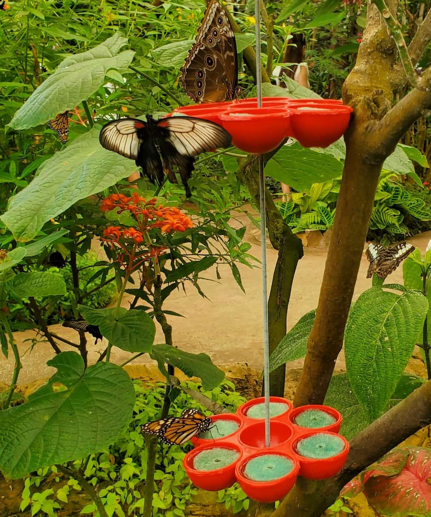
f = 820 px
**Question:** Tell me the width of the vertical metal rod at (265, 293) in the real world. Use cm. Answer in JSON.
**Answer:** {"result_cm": 0.4}

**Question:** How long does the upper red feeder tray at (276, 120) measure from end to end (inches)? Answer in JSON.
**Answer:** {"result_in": 6.1}

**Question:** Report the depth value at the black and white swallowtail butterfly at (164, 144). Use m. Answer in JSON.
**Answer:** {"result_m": 0.765}

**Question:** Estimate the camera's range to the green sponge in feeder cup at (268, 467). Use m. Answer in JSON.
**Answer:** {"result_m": 0.769}

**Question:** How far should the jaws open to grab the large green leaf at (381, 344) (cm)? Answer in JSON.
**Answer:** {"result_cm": 7.3}

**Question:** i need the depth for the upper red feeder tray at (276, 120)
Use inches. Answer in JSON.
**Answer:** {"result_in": 27.9}

